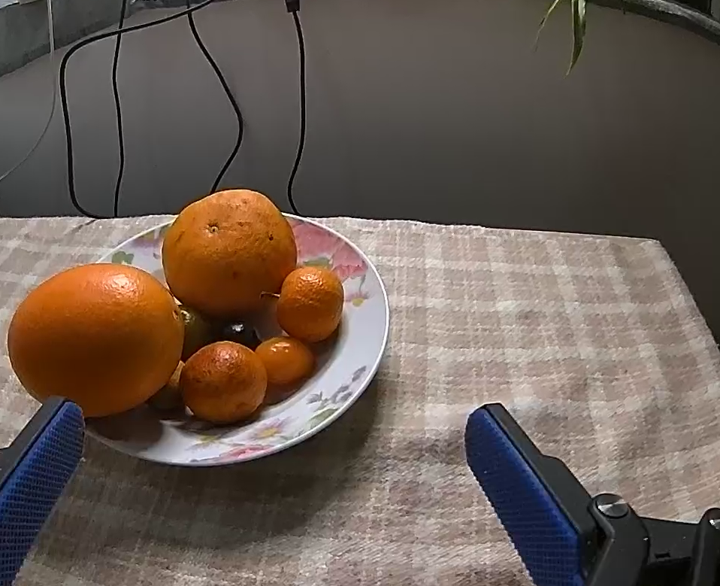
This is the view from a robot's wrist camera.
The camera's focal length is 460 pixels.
The real-world distance between the checked tablecloth at 530,325 and the big smooth orange at 96,338 is approximately 9.2in.
Of the checked tablecloth at 530,325 and the big smooth orange at 96,338, nearest the camera position is the big smooth orange.
The range from the camera to the floral plate at 361,325 is 9.0in.
Looking through the camera, the spot at pixel 509,22 is about 13.8in away.
